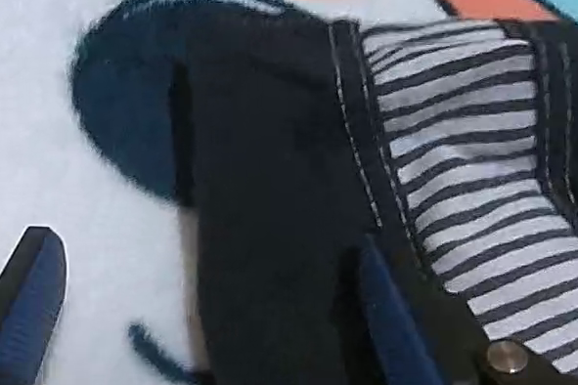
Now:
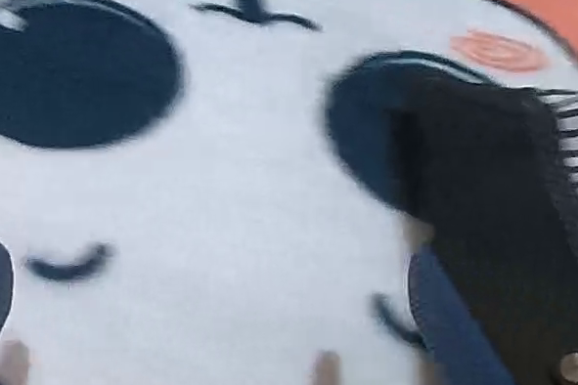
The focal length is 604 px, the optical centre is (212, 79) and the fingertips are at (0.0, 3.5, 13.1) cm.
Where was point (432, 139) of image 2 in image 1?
[198, 106]
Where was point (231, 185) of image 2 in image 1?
out of view
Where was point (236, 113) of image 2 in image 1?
out of view
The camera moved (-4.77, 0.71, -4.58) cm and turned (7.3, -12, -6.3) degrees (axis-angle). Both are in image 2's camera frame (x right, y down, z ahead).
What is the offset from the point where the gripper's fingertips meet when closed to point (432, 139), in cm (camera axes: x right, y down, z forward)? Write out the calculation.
Match in image 1: (198, 106)
Lens distortion: too large to triangulate
Depth by eye ≈ 19.3 cm
Right of the camera ≈ 7.4 cm
Down from the camera ≈ 2.0 cm
From the fingertips = (right, down, depth) - fingertips = (7.4, 2.0, 19.3) - (0.0, 3.5, 13.1) = (7.4, -1.5, 6.2) cm
Would closing now pinch that exact spot? no
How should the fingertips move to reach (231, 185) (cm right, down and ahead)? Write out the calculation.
Match in image 1: out of view, so can't triangulate
Depth by eye ≈ 20.4 cm
Right of the camera = (x - centre x) · depth / focal length = (231 - 212) · 20.4 / 604 = 0.6 cm
Down from the camera = (y - centre y) · depth / focal length = (185 - 79) · 20.4 / 604 = 3.6 cm
From the fingertips = (right, down, depth) - fingertips = (0.6, 3.6, 20.4) - (0.0, 3.5, 13.1) = (0.6, 0.1, 7.3) cm
Would closing now pinch that exact spot? no
